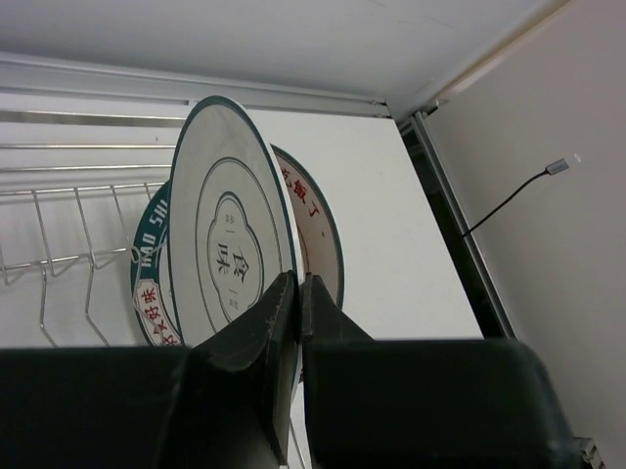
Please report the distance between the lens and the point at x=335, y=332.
87 mm
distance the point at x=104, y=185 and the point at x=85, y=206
29 mm
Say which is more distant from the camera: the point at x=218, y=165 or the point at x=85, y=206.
the point at x=85, y=206
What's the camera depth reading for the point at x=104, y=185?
375 mm
